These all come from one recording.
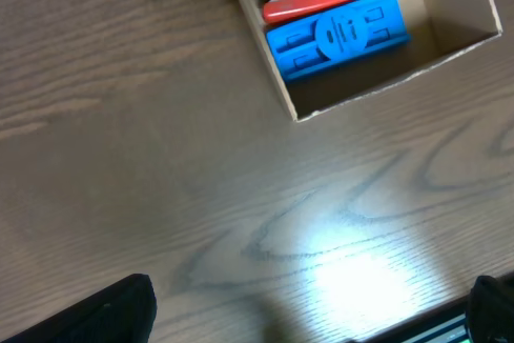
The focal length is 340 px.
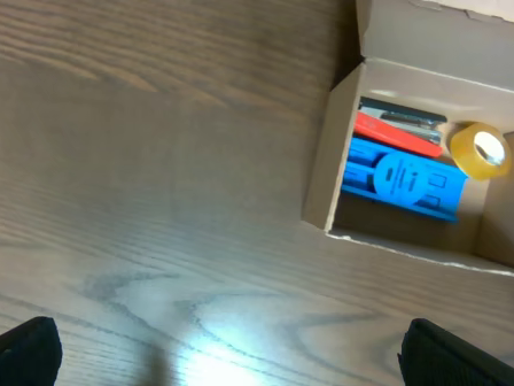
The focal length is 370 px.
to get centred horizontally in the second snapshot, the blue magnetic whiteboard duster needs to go left.
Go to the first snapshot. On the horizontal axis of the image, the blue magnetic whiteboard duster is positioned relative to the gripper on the right.
